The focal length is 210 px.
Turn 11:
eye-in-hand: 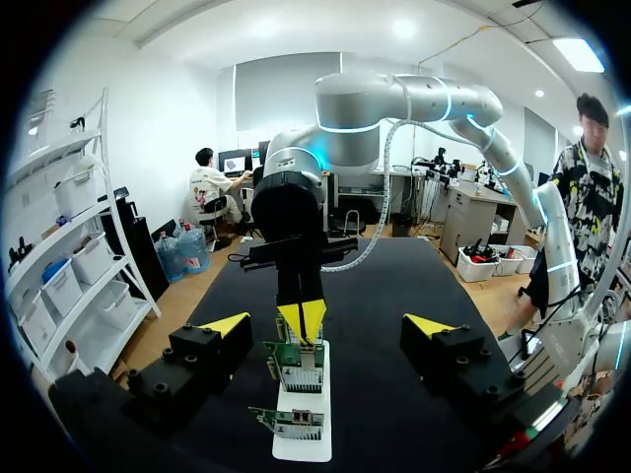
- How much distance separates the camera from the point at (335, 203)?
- Measured from the camera, the point at (335, 203) is 273.2 centimeters away.
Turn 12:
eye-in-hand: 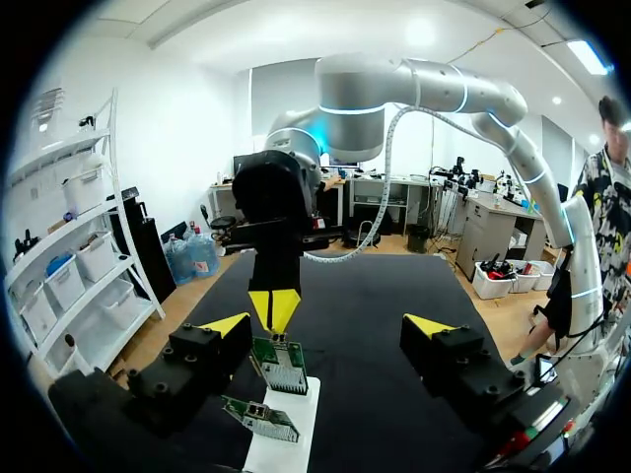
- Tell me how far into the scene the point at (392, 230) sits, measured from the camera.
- Along the camera's viewing axis, the point at (392, 230) is 278.1 centimeters out.
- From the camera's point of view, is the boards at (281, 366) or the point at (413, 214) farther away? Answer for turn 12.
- In terms of distance to the camera, between the point at (413, 214) and the boards at (281, 366) the larger belongs to the point at (413, 214).
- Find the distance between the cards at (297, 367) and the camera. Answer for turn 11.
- The cards at (297, 367) have a depth from the camera of 21.1 centimeters.
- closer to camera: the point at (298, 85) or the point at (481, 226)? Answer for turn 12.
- Out of the point at (298, 85) and the point at (481, 226), closest to the camera is the point at (481, 226).
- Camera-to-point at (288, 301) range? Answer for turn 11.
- From where the picture was taken, the point at (288, 301) is about 18.9 centimeters away.
